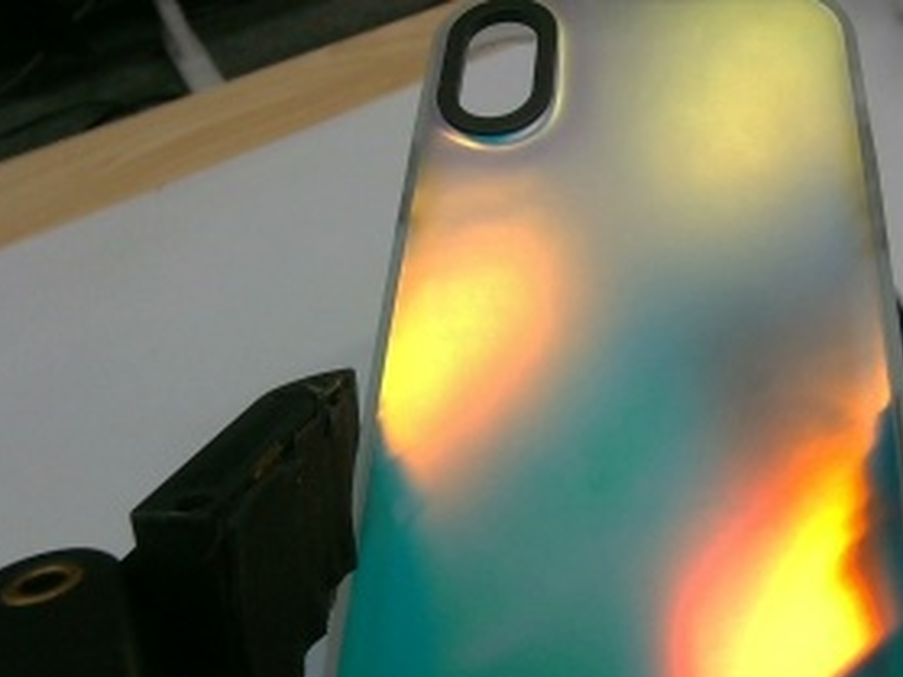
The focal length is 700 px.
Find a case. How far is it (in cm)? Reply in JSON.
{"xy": [639, 438], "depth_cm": 8.7}
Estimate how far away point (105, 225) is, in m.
0.285
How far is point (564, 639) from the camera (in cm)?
8.3
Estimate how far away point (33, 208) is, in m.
0.314
